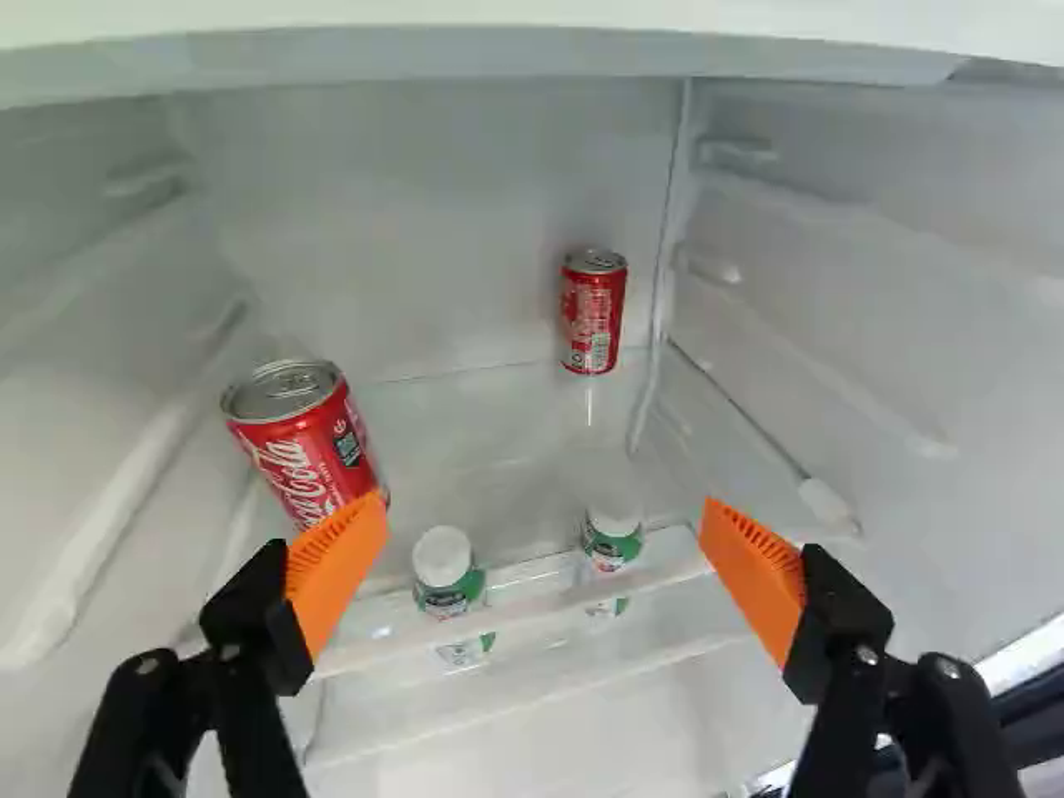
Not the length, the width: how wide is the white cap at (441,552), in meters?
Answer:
0.040
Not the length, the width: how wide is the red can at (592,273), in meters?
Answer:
0.052
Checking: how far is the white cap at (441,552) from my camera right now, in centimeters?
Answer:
28.2
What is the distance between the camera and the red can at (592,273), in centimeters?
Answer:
32.4
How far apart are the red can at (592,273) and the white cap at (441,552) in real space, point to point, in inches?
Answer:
9.6
